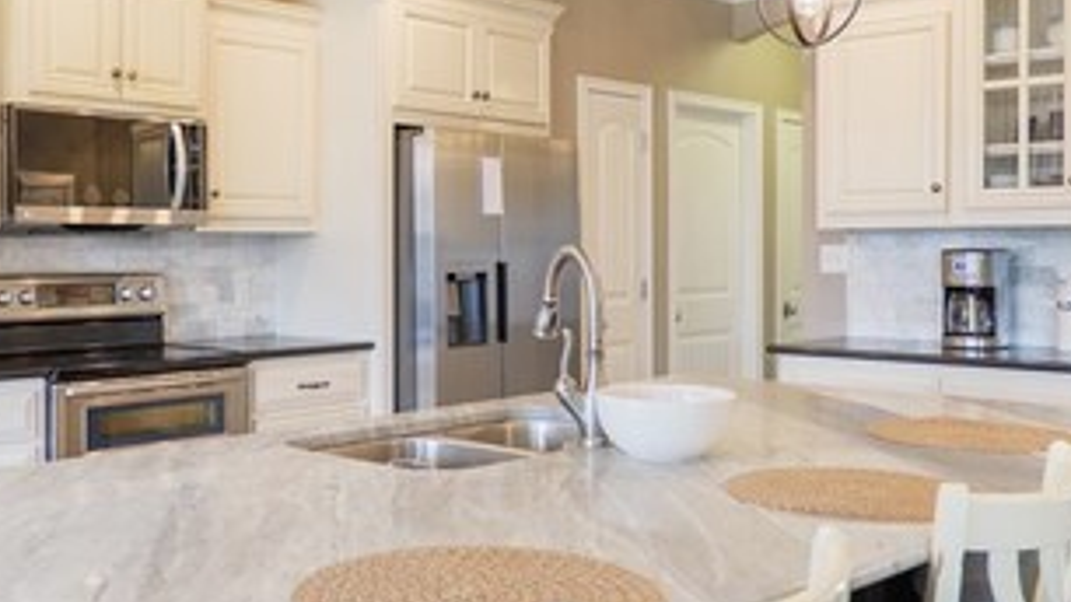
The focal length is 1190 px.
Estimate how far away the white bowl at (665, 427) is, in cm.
208.0
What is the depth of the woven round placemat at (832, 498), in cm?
181.1
